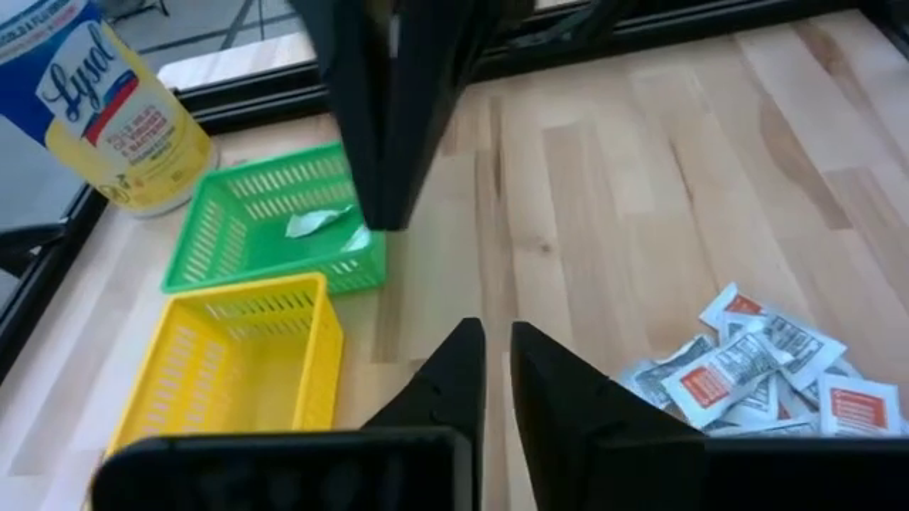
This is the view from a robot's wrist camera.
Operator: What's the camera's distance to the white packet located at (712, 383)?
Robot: 9.3 inches
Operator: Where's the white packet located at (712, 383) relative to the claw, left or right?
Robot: Right
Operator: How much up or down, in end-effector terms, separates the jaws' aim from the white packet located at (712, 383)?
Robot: Down by 3.3 inches
